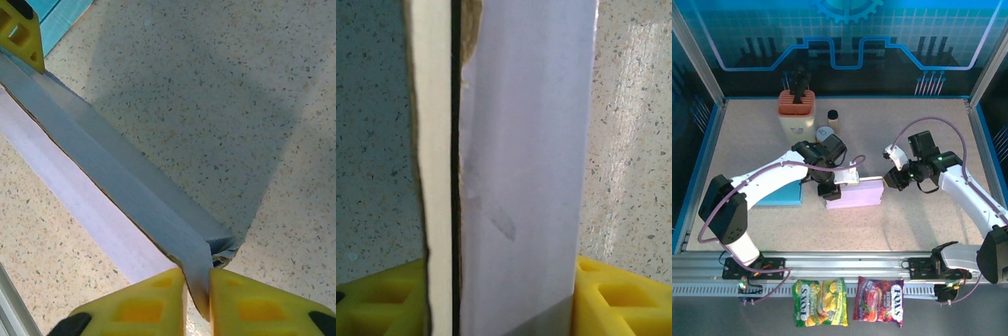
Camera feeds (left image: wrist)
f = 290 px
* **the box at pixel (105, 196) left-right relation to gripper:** left
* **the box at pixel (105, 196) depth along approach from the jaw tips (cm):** 2.4
